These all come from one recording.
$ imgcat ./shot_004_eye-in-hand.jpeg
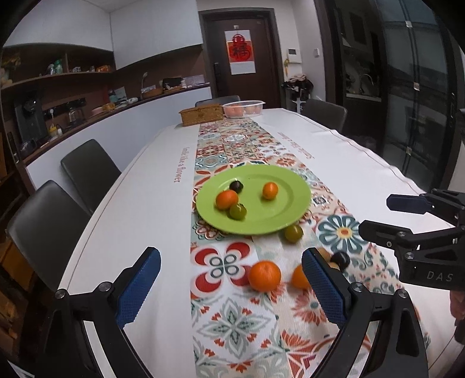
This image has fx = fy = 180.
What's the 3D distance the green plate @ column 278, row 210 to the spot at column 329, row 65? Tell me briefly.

Looks like 203 cm.

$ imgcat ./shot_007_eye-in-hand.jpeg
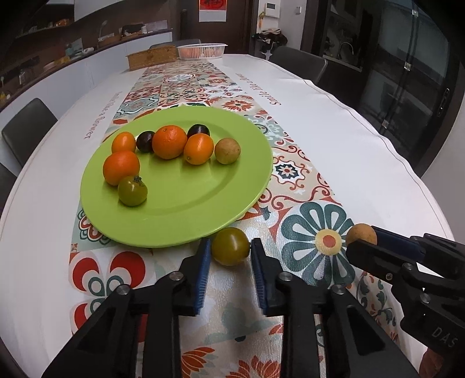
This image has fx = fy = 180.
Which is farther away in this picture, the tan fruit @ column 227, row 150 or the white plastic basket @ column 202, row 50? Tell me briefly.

The white plastic basket is further.

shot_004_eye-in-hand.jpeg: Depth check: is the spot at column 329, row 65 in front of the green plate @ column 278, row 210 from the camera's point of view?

no

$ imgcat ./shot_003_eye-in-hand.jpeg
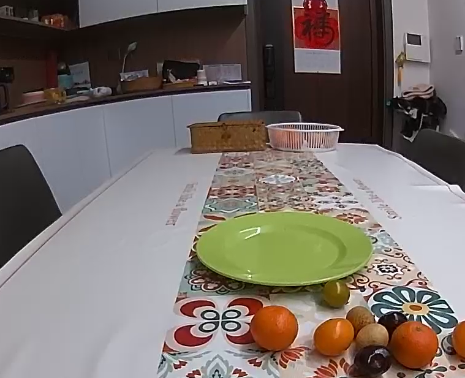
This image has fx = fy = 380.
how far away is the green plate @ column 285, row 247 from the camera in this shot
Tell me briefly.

49 cm, roughly.

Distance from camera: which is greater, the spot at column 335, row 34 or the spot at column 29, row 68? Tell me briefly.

It's the spot at column 335, row 34.

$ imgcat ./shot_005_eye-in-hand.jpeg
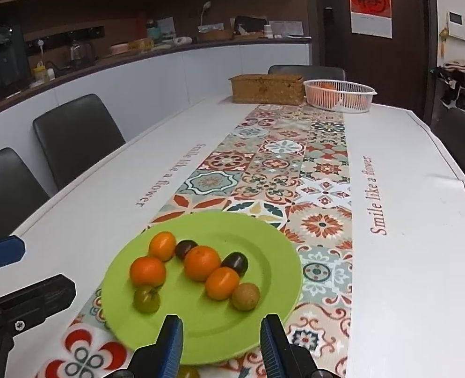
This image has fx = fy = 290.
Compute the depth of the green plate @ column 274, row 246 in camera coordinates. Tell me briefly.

Close to 33 cm.

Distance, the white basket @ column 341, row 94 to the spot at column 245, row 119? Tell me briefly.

Around 35 cm, point to point.

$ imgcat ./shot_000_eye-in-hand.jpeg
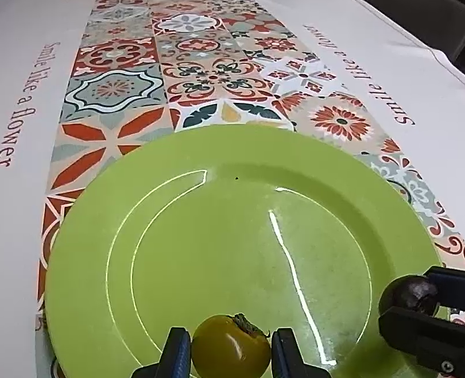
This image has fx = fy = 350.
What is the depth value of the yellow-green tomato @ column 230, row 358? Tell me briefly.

That's 11 cm.

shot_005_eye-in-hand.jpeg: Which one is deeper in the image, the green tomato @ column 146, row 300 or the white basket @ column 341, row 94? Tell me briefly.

The white basket is deeper.

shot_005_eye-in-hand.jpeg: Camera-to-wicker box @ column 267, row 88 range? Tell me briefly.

Maybe 100 cm.

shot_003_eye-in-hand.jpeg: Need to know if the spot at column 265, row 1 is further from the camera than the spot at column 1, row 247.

yes

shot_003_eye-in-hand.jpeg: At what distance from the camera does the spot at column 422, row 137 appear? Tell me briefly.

109 cm from the camera.

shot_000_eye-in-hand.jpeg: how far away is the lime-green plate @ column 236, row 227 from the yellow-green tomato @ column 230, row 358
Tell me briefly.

Looks like 11 cm.

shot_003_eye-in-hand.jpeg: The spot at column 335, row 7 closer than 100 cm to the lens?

no

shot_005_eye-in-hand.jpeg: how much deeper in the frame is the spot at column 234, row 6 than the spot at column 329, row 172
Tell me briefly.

That's about 141 cm.

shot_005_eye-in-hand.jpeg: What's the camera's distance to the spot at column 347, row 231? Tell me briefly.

37 cm, roughly.

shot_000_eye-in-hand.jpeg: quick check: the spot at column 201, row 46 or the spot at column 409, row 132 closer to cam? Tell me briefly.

That's the spot at column 409, row 132.

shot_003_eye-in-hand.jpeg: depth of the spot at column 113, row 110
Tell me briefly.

That's 223 cm.

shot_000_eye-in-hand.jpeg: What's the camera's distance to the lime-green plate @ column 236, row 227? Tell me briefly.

Around 21 cm.

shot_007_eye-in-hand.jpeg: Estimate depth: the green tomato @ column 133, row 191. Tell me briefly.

The depth is 14 cm.

